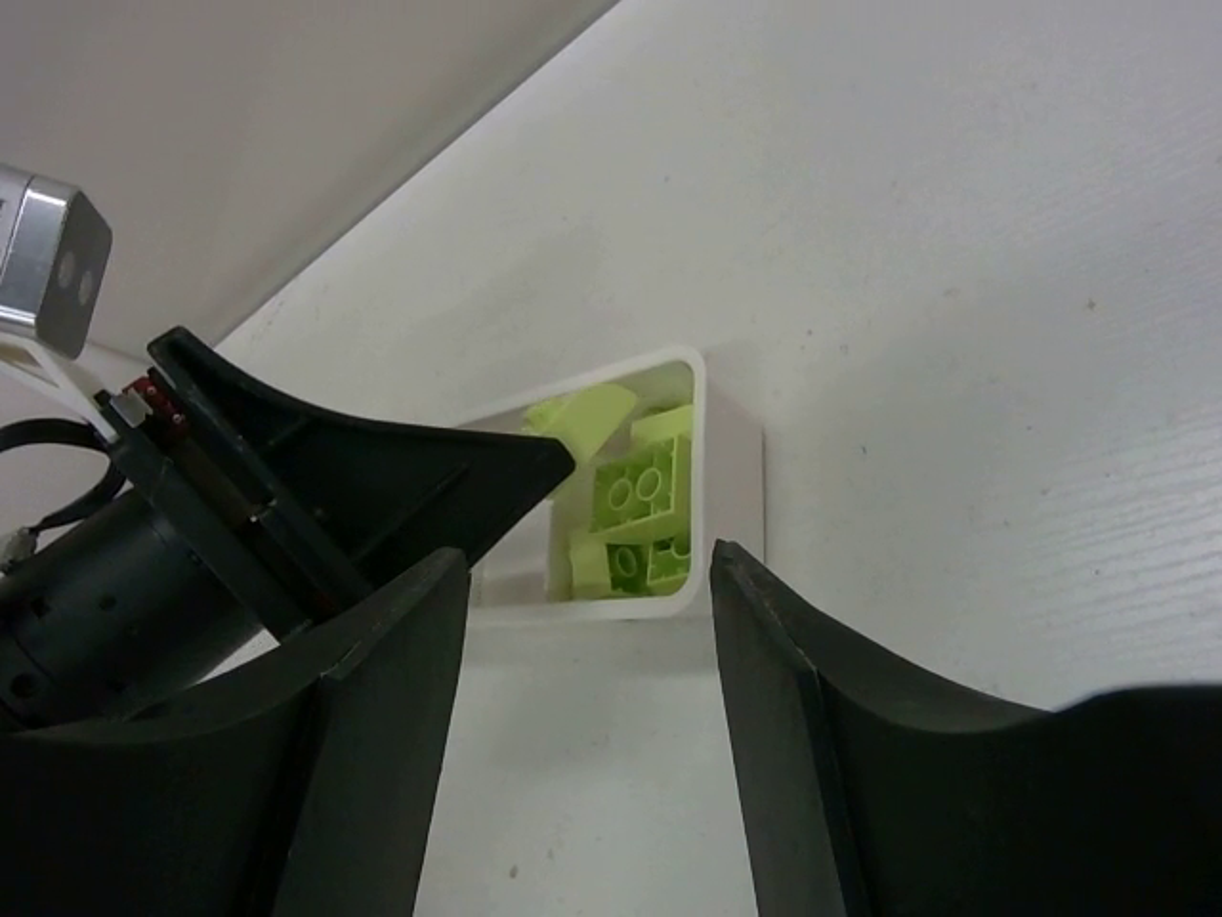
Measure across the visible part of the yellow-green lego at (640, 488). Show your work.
Actual size ≈ 3.7 cm
Endpoints: (640, 447), (640, 543)
Size in the image = 543 - 447 = 96 px
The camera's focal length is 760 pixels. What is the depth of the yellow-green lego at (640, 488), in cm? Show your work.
Distance from the camera = focal length · actual size / size in the image = 760 · 3.7 / 96 = 29.3 cm
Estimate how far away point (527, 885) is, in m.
0.331
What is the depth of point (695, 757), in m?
0.296
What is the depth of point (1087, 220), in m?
0.255
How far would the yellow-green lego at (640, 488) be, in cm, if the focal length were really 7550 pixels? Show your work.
Distance from the camera = focal length · actual size / size in the image = 7550 · 3.7 / 96 = 291.0 cm
